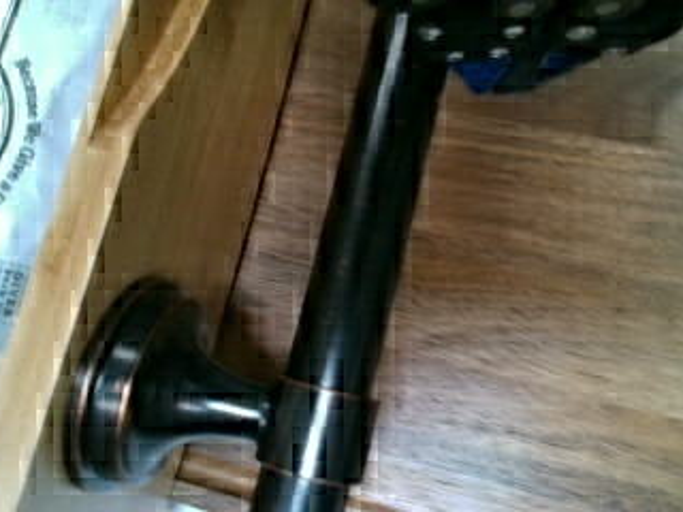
(1) Tell me the distance from the viewpoint to the surface at (229, 336).
[A] 12 centimetres
[B] 43 centimetres
[C] 23 centimetres
Solution: C
(2) Quick one: depth of the surface at (541, 171)?
[A] 23 centimetres
[B] 37 centimetres
Solution: A
(3) So how far away from us is the surface at (37, 429) in this picture?
[A] 40 centimetres
[B] 28 centimetres
[C] 19 centimetres
[D] 13 centimetres
Solution: D
(4) Checking: how far is the surface at (624, 129) from my camera right now?
[A] 87 centimetres
[B] 23 centimetres
[C] 44 centimetres
Solution: B
(5) From the camera, how far is the surface at (278, 291)?
[A] 23 centimetres
[B] 95 centimetres
[C] 47 centimetres
Solution: A
(6) For the log: distance between the surface at (278, 291) and the surface at (400, 417)?
[A] 6 centimetres
[B] 3 centimetres
Solution: A
(7) Tell me how far it is between the surface at (624, 129) and the surface at (541, 171).
[A] 5 centimetres
[B] 3 centimetres
Solution: B
